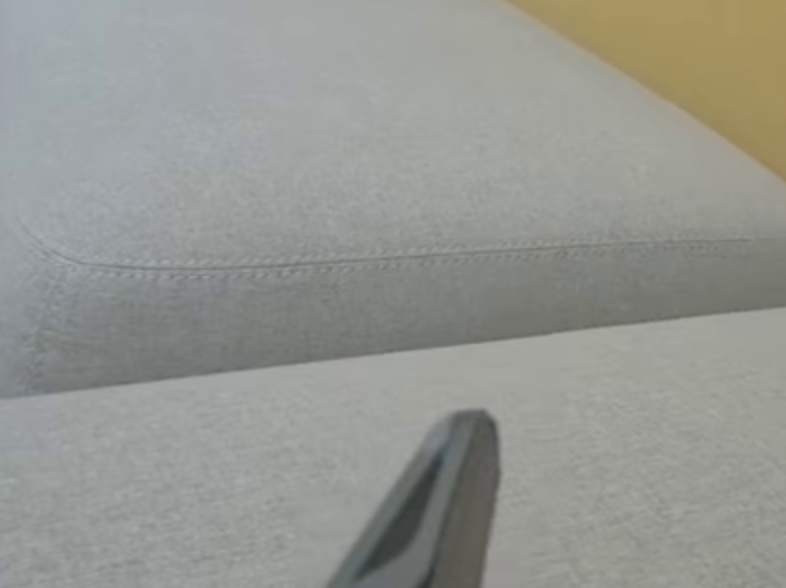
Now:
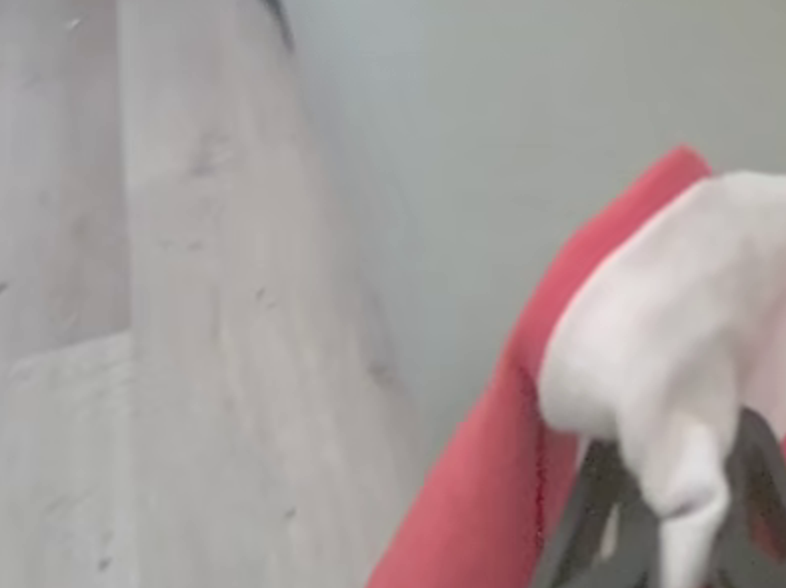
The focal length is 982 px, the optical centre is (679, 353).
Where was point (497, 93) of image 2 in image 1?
[129, 61]
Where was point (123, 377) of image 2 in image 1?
out of view
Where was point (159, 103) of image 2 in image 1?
out of view
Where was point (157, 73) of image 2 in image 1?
out of view
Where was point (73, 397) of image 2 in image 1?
out of view
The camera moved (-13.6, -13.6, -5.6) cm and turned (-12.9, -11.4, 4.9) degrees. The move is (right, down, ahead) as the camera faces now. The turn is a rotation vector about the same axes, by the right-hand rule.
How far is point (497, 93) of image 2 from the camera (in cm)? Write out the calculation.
Same point in image 1: (129, 61)
Lens distortion: too large to triangulate
Estimated depth ≈ 74.7 cm
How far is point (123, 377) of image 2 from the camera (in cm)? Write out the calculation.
Same point in image 1: out of view, so can't triangulate
Estimated depth ≈ 103.6 cm
